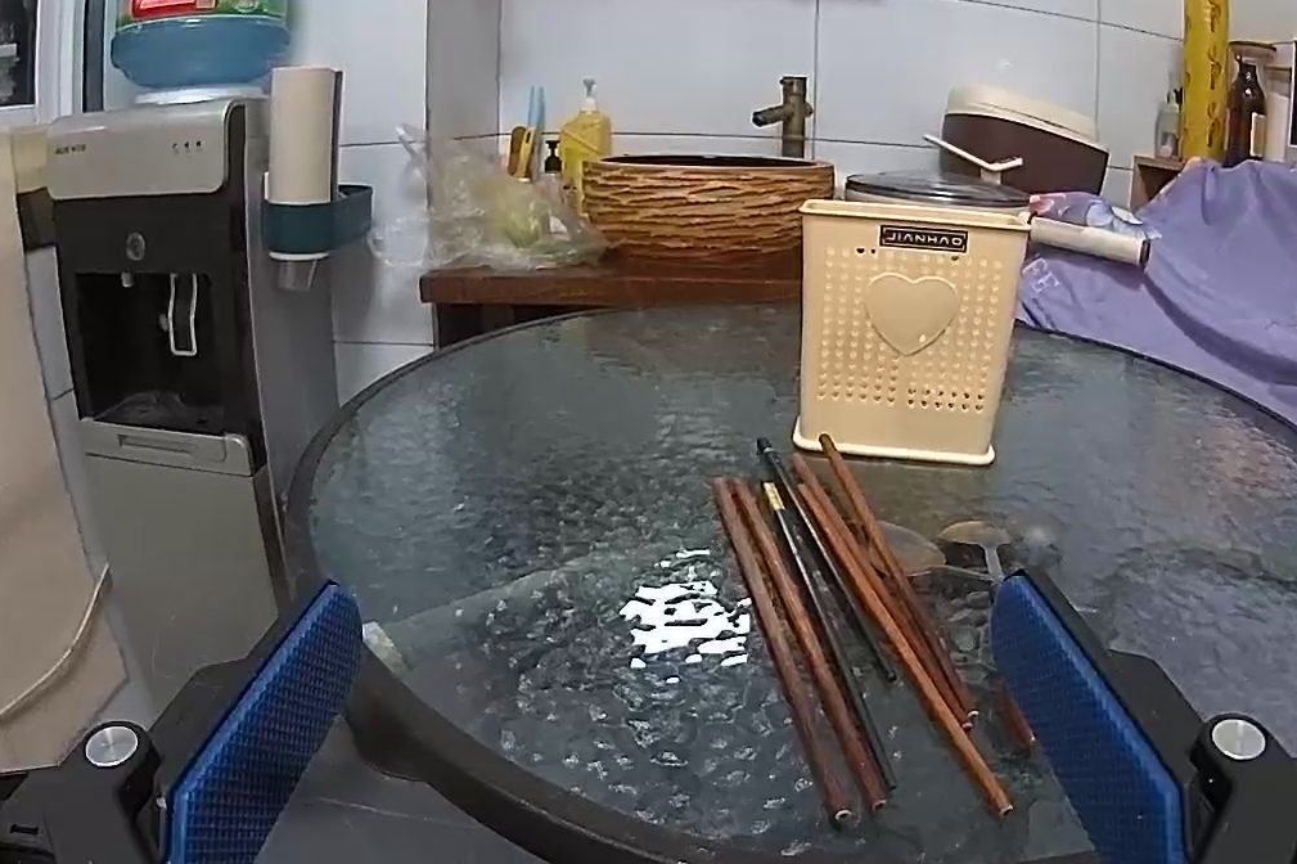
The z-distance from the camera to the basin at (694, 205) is 104 cm.
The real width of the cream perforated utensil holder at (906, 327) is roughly 13 cm.
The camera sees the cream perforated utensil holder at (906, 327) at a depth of 47 cm.
